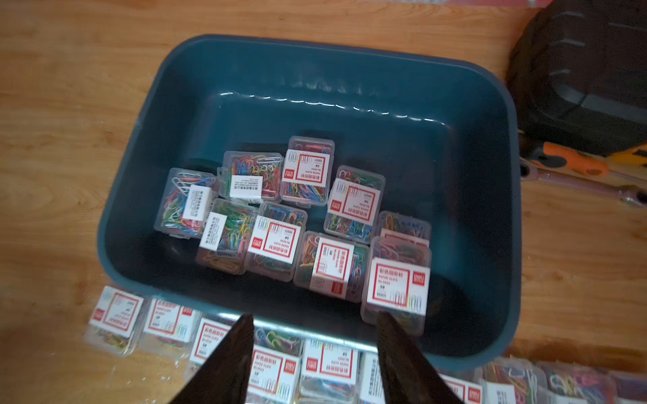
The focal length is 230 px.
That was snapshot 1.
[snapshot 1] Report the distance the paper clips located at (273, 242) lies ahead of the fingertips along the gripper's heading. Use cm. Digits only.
12.4
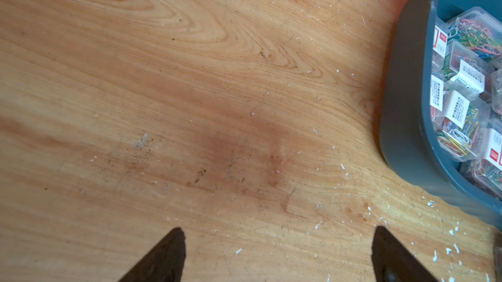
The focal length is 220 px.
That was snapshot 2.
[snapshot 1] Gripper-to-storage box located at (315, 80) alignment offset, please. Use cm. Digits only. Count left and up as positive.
0.4, 8.3
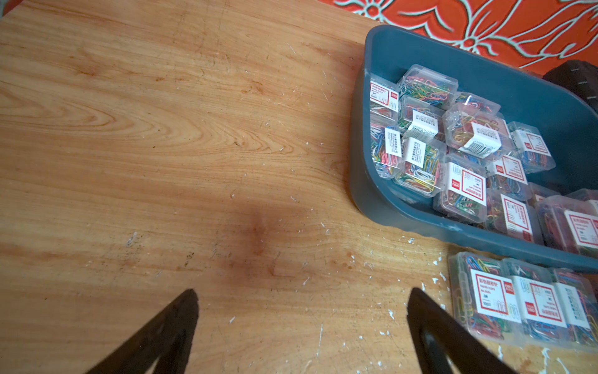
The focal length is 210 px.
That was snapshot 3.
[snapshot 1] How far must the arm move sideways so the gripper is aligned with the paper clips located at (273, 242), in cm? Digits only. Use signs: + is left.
4.6
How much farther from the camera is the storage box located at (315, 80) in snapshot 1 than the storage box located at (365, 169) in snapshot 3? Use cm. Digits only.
9.2
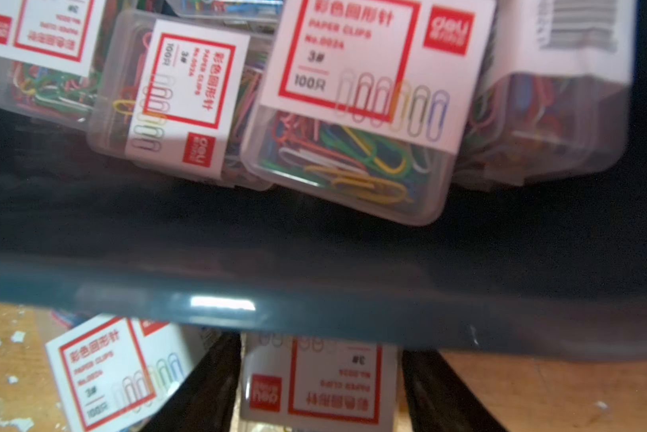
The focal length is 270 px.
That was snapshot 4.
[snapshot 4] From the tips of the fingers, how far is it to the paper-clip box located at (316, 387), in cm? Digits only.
1.2
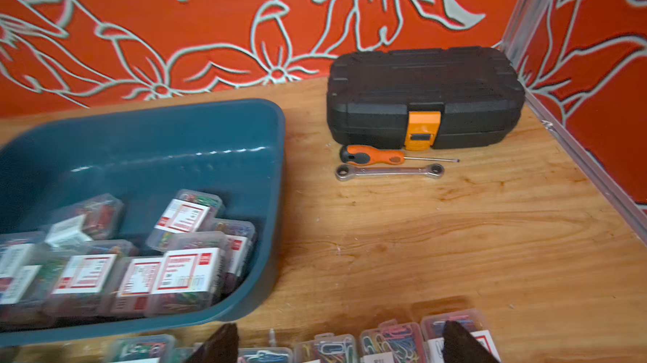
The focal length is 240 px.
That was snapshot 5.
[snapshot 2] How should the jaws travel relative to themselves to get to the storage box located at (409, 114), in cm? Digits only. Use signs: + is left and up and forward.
-10.1, 1.1, 8.9
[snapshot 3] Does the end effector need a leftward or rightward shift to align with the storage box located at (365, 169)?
right
